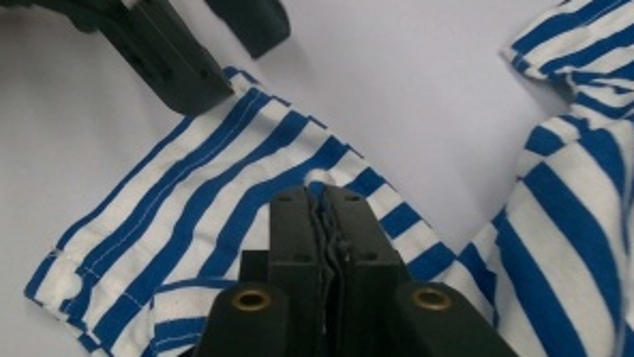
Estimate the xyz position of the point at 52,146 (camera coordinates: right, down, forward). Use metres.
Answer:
(-0.112, -0.014, 0.187)

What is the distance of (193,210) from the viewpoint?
0.570 ft

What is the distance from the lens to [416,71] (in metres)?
0.214

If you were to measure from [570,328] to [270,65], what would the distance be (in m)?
0.154

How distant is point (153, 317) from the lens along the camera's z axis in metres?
0.151

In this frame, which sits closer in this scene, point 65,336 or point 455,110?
point 65,336

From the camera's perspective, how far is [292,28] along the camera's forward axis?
0.225 metres

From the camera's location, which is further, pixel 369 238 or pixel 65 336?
pixel 65 336

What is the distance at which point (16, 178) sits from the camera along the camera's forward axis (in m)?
0.179

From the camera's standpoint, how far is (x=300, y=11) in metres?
0.231

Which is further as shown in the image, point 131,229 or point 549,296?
point 131,229

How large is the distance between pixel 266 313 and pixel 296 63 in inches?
6.48

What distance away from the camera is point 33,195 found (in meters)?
0.176

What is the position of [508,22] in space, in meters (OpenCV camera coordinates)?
(0.090, -0.074, 0.231)

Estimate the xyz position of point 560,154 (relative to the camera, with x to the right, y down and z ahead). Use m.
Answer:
(0.073, -0.007, 0.148)

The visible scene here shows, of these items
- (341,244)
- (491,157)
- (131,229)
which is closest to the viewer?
(341,244)

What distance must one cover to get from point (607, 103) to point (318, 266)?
169 mm

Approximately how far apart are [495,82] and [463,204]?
0.065 m

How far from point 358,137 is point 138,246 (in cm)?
9.7

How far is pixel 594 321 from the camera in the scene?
114 millimetres

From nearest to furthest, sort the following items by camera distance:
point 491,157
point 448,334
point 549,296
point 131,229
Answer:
1. point 448,334
2. point 549,296
3. point 131,229
4. point 491,157

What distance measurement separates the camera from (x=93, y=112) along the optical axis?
0.197 meters

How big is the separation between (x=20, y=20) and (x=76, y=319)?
161mm
